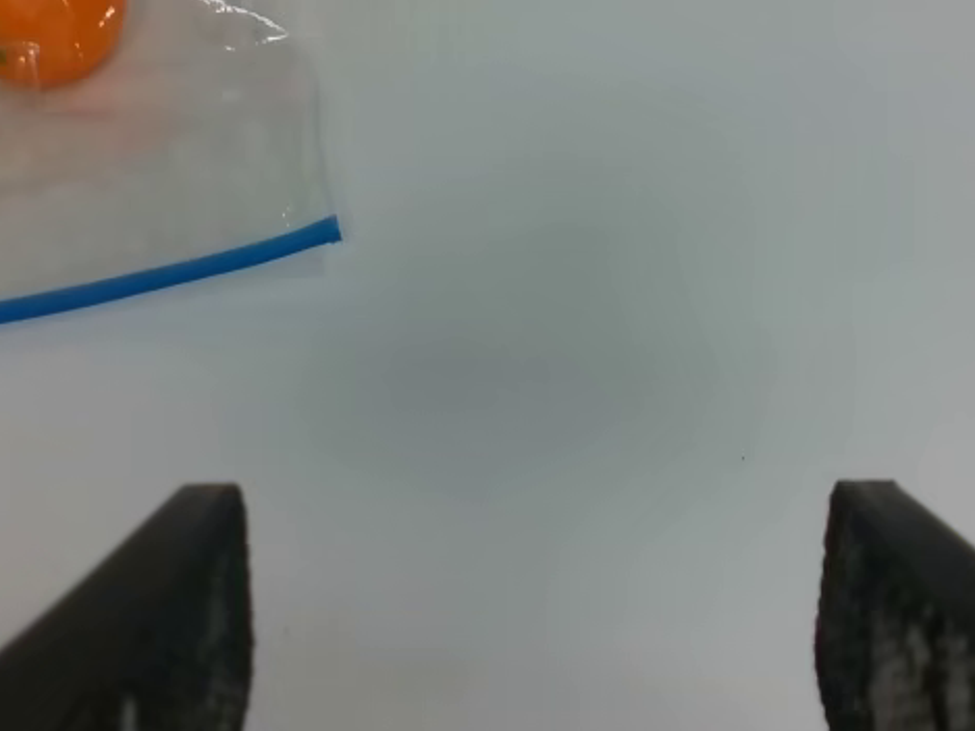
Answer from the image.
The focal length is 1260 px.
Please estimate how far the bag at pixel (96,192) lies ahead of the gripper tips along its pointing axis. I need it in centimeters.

36.6

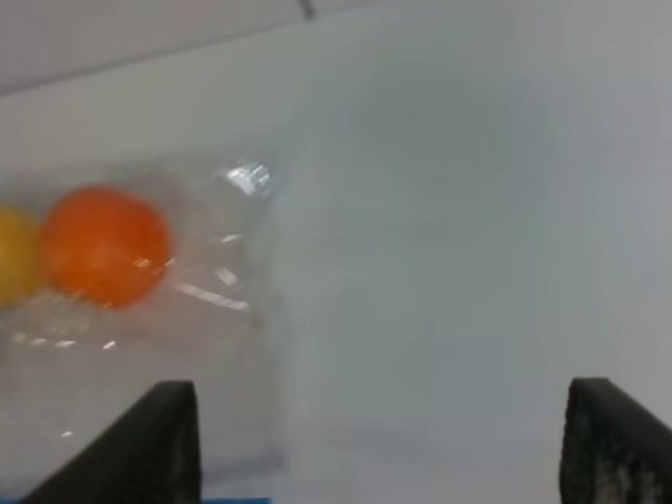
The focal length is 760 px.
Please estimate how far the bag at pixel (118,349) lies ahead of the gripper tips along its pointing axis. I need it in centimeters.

30.9

